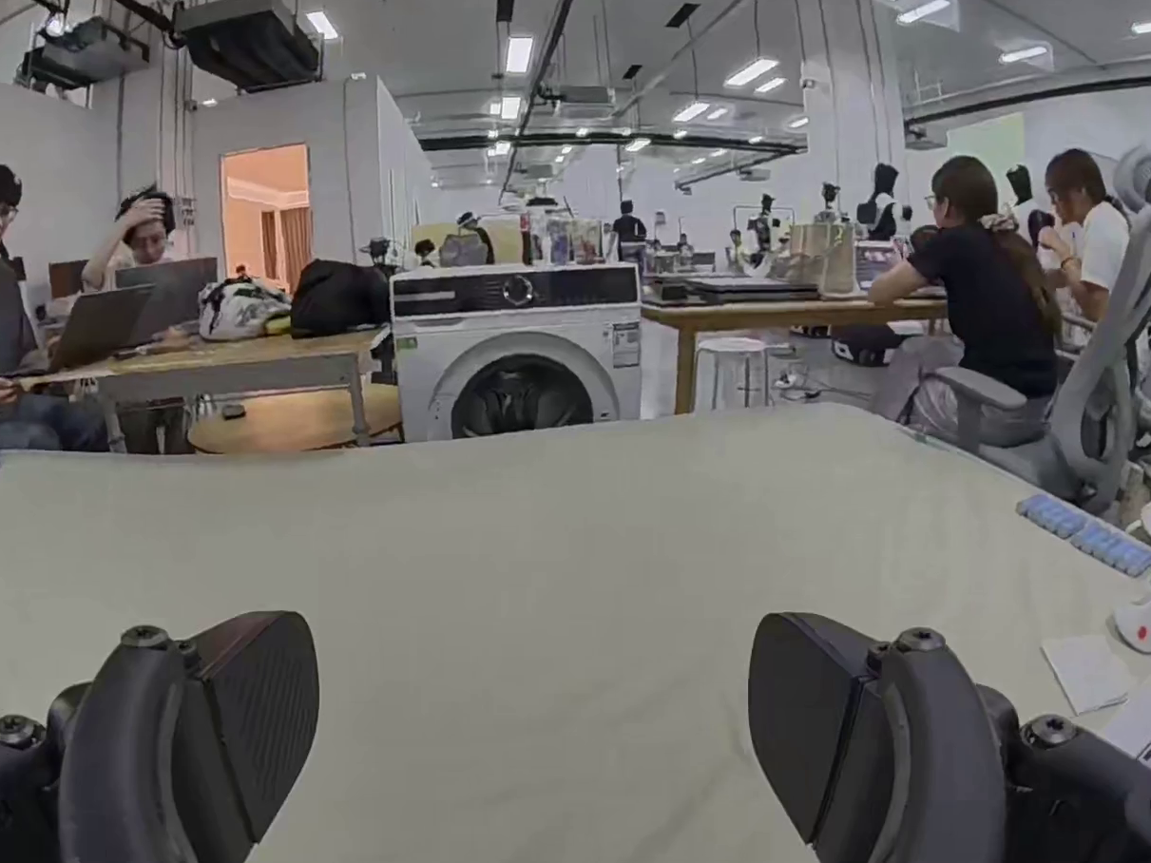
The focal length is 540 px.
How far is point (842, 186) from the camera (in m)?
5.297
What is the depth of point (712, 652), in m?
0.381
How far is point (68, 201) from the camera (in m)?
3.911
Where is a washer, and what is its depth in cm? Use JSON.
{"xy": [503, 346], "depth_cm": 124.4}
